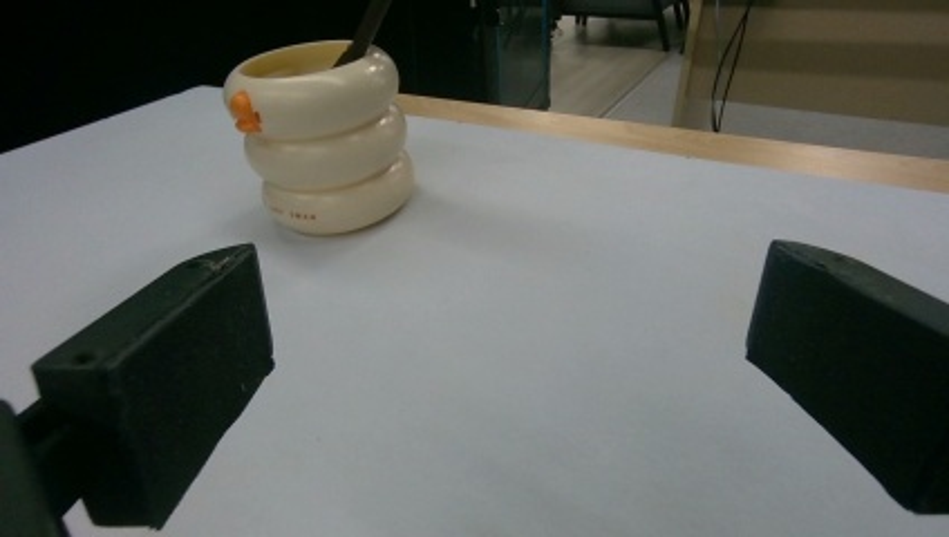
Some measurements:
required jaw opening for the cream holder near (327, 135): 3.9 inches.
